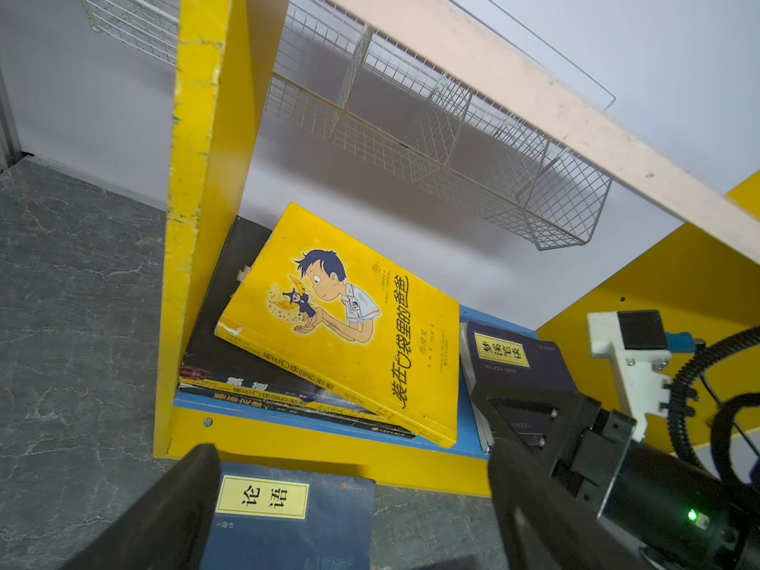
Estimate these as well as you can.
What is the length of the yellow cartoon-boy book at its widest or tallest, whichever is longer?
A) 0.443 m
B) 0.935 m
C) 0.210 m
C) 0.210 m
What's the distance to the yellow cartoon-boy book from the camera position?
A) 0.276 m
B) 0.503 m
A) 0.276 m
Find the distance between the pale-yellow label near (248, 495) and the camera.
A) 0.073 m
B) 0.332 m
C) 0.156 m
B) 0.332 m
